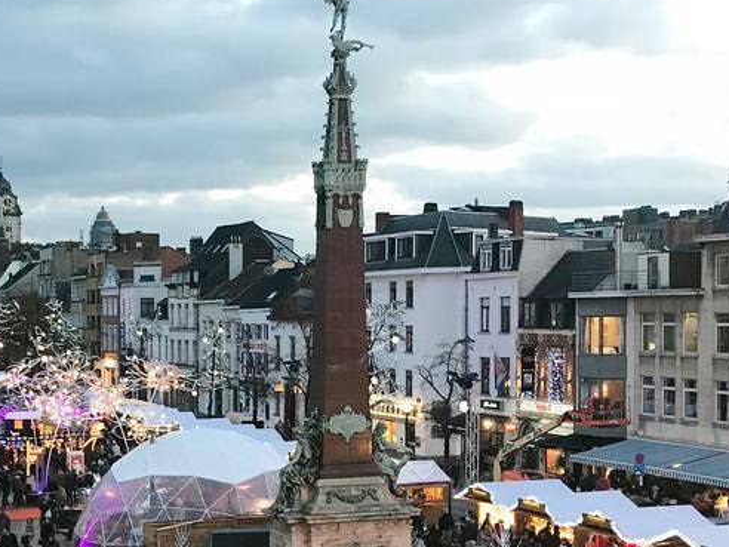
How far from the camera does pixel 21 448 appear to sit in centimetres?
5357

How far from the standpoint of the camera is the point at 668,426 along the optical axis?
47905 millimetres

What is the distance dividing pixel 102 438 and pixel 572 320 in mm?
19328

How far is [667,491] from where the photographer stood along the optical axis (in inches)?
1705

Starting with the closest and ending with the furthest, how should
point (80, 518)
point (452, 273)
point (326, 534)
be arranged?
point (326, 534) < point (80, 518) < point (452, 273)

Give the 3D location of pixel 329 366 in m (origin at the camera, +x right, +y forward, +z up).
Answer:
(-0.67, 26.32, -1.80)

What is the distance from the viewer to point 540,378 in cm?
5545

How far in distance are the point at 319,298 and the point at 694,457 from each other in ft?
70.3

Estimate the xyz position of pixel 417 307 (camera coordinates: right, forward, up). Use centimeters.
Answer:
(242, 6383, -160)

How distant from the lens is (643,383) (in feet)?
162

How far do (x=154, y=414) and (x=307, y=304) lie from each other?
8581 millimetres

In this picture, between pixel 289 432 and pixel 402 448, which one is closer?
pixel 402 448

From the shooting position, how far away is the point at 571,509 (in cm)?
3230

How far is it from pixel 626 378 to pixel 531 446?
17.9 ft

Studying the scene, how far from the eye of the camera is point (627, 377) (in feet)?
165

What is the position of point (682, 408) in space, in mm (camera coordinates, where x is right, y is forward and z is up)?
(10802, 47314, -4624)

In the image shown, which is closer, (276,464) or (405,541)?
(405,541)

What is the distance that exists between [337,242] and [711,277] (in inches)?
909

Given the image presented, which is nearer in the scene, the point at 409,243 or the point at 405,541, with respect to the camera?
the point at 405,541

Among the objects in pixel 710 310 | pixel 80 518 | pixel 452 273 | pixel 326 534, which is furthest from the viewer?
pixel 452 273

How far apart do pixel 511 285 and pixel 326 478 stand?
108ft

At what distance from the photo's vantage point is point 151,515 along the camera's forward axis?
31.3 meters

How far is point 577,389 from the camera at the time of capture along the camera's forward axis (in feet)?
173
